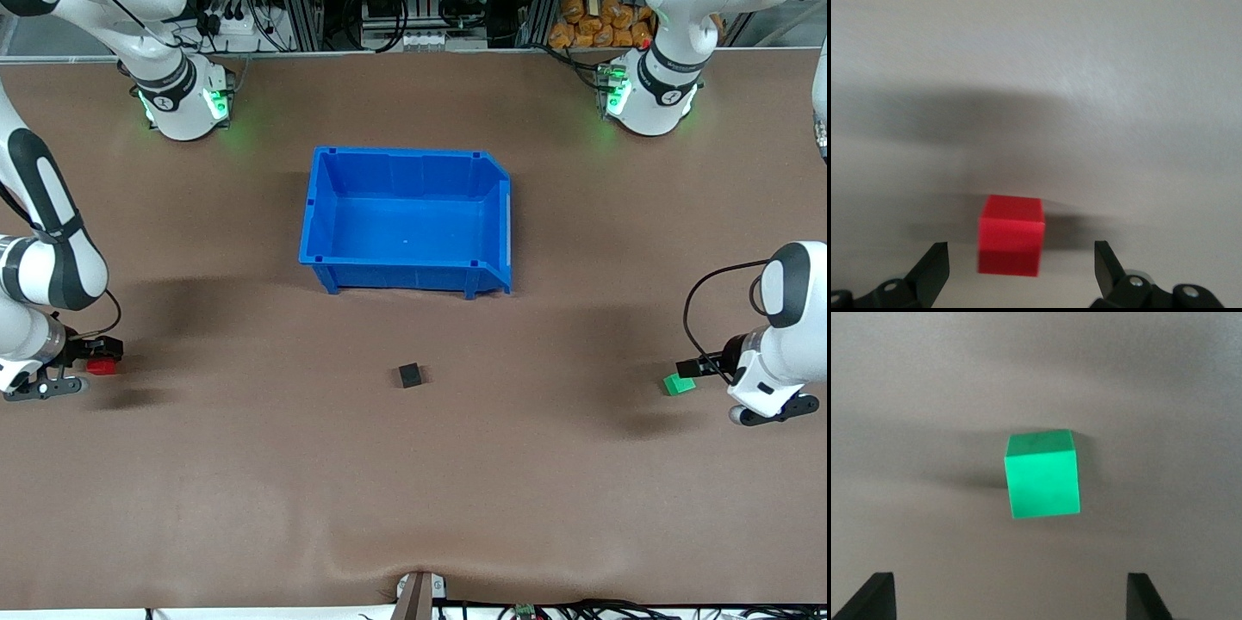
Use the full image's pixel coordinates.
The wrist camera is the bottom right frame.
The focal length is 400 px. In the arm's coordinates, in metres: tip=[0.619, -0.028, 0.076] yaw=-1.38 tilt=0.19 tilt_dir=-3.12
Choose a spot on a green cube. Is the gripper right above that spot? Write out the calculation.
Green cube: pixel (1043, 474)
Where the gripper would land: (1023, 514)
Error right in the picture ≈ 0.013 m
Error up in the picture ≈ 0.041 m
Picture right, in the arm's axes = (cos(yaw), sin(yaw)) = (cos(-1.38), sin(-1.38)) = (0.190, -0.982)
Picture up, in the arm's axes = (-sin(yaw), cos(yaw)) = (0.982, 0.190)
Move = error right × picture right + error up × picture up = 0.013 × (0.190, -0.982) + 0.041 × (0.982, 0.190) = (0.043, -0.005) m
Target = tip + move = (0.619, -0.028) + (0.043, -0.005) = (0.662, -0.033) m
Length of the move = √(0.043² + (-0.005)²) = 0.043 m
Lined up (within 0.02 m)? 0.043 ≥ 0.02, so no
